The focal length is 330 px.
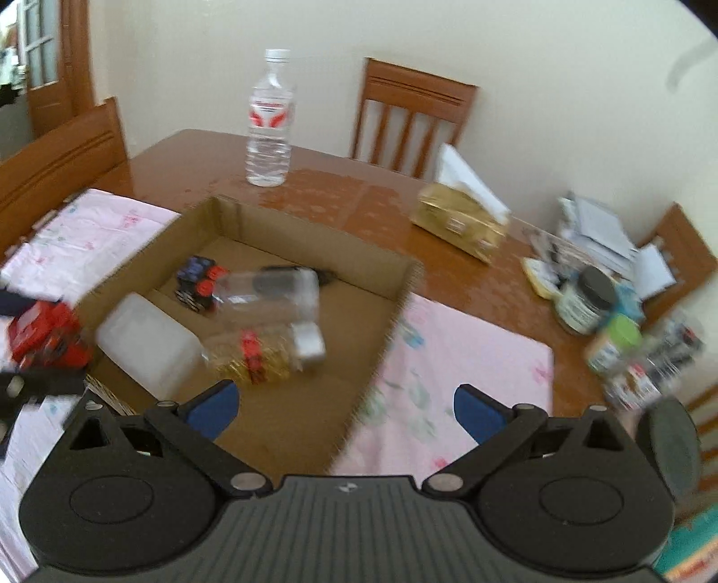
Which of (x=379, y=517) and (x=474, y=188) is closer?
(x=379, y=517)

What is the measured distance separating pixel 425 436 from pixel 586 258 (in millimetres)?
486

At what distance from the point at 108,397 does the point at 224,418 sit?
0.139 metres

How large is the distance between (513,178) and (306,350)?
118.0 centimetres

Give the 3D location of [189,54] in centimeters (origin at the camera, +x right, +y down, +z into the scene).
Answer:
(-70.6, -112.8, 103.7)

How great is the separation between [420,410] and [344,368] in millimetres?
81

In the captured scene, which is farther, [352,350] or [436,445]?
[352,350]

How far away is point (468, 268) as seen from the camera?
440mm

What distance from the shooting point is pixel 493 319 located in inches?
15.16

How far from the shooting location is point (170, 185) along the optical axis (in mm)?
478

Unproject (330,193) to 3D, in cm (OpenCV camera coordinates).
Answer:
(-2.7, -18.3, 51.1)

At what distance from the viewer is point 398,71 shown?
900mm

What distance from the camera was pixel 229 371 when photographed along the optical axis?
245 millimetres

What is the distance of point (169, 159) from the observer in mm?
537

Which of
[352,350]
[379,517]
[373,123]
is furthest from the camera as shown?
[373,123]

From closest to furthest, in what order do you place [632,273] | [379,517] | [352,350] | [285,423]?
[379,517] → [285,423] → [352,350] → [632,273]

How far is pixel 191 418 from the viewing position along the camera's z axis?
9.2cm

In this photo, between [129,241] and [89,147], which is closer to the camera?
[129,241]

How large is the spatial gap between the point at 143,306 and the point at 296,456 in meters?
0.181

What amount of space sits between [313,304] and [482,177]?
111.9 cm

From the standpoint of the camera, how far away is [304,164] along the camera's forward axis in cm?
56.2

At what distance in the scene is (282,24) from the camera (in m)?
0.891

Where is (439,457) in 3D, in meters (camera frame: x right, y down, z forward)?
(0.081, 0.132, 0.267)
